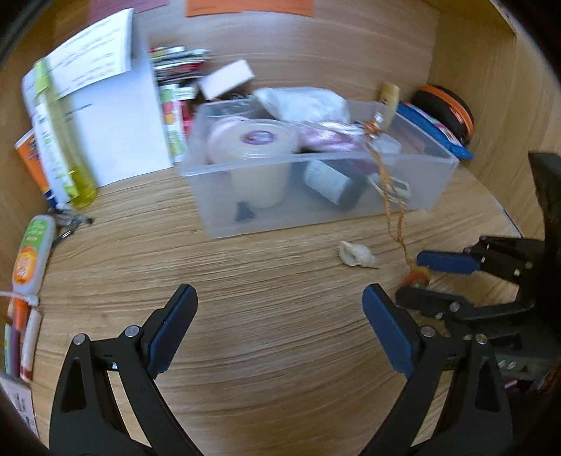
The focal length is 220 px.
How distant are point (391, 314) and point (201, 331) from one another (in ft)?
0.381

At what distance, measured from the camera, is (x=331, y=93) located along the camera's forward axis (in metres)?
0.194

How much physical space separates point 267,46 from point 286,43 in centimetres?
3.2

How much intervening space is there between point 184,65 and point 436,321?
356 millimetres

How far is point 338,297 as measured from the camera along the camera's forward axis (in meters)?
0.148

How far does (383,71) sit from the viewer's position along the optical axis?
12.79 inches

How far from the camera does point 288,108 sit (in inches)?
7.65

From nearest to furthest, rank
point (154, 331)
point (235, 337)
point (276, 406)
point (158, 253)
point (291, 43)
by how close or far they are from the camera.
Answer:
point (154, 331) → point (276, 406) → point (235, 337) → point (158, 253) → point (291, 43)

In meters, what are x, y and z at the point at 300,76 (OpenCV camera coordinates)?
(0.036, -0.269, 0.316)

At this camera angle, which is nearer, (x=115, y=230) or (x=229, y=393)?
(x=229, y=393)

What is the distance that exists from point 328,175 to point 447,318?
0.127 m

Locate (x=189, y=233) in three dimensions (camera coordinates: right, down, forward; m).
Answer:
(-0.082, 0.005, 0.183)

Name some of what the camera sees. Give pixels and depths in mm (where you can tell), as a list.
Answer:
- white paper stand (116, 119): 179 mm
- bin (224, 225): 168 mm
- yellow spray bottle (63, 140)
- orange-black case (448, 112): 274 mm
- charm (417, 277): 136 mm

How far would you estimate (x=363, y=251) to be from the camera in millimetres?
159

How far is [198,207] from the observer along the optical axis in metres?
0.147

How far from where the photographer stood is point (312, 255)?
0.566ft

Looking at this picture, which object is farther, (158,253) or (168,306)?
(158,253)

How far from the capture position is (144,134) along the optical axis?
0.210 meters
